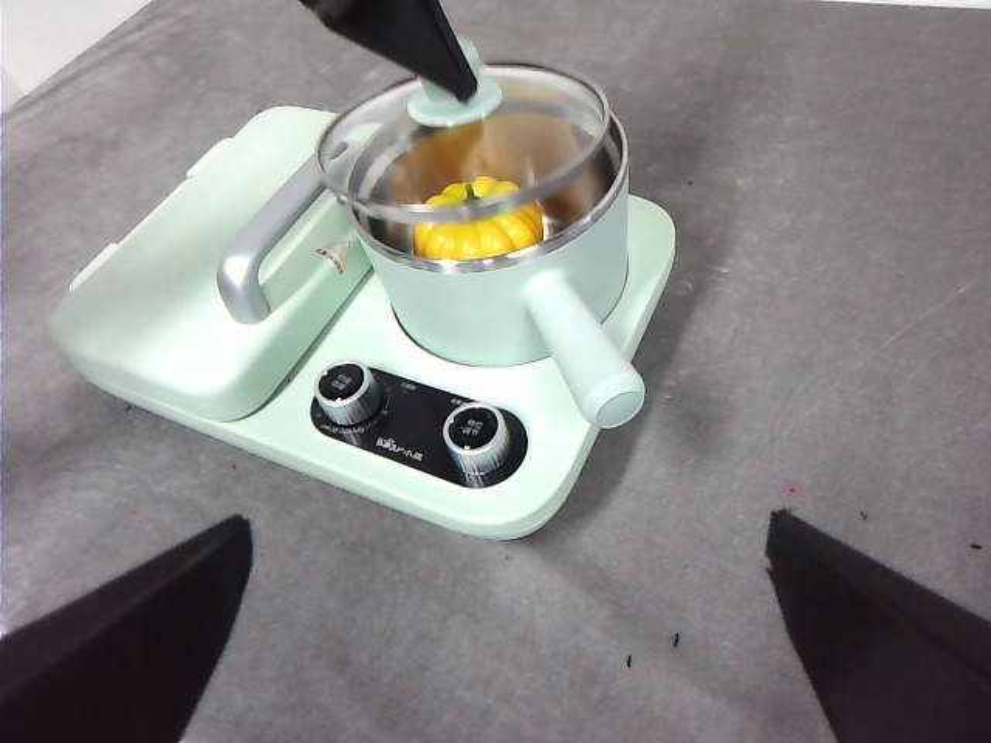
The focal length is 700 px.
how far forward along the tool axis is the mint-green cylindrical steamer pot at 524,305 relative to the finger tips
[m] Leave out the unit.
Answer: 0.24
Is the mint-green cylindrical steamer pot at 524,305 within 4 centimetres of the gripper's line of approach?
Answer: yes
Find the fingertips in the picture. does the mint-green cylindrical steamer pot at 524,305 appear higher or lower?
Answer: higher
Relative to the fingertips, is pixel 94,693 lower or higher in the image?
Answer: lower
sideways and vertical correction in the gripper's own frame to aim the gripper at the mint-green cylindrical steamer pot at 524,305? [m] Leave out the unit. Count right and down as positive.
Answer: 0.01, 0.03
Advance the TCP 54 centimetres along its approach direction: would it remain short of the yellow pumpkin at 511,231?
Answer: no
